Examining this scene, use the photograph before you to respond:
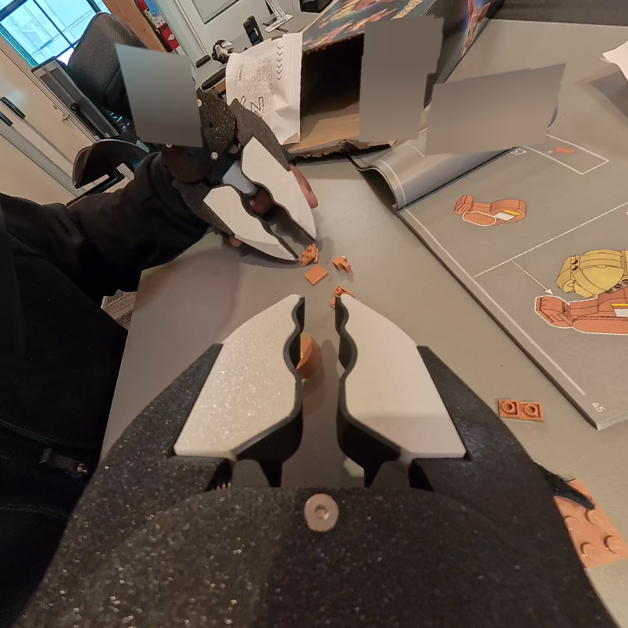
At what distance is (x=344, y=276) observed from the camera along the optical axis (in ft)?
0.739

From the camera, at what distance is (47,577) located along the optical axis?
4.5cm

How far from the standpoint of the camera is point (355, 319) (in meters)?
0.107

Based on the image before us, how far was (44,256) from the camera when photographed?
0.305m

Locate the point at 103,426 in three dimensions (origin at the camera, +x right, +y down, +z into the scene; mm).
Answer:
(-183, 99, 250)

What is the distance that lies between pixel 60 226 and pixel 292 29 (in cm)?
184.2

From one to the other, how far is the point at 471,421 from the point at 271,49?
466 mm

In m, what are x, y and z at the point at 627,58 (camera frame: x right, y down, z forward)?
(0.229, -0.186, 0.202)

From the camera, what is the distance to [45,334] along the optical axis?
246 millimetres

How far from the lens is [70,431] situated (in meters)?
0.226

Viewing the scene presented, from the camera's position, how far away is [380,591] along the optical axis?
0.040 m

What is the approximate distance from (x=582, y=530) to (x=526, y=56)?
1.375ft

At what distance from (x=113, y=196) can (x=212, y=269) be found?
0.493 ft

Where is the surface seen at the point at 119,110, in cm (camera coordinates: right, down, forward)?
(-11.9, -12.5, 17.9)

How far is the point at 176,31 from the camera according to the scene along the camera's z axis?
4658 millimetres

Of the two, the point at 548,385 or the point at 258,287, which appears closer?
the point at 548,385

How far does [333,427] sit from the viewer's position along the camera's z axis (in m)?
0.162

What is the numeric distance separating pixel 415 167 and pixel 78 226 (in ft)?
1.238

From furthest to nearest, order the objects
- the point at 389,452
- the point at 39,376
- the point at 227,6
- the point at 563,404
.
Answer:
the point at 227,6, the point at 39,376, the point at 563,404, the point at 389,452

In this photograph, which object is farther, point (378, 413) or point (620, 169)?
point (620, 169)

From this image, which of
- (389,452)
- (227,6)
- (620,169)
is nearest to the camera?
(389,452)

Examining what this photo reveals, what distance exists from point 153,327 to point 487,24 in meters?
0.565

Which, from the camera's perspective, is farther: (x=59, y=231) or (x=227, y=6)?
(x=227, y=6)
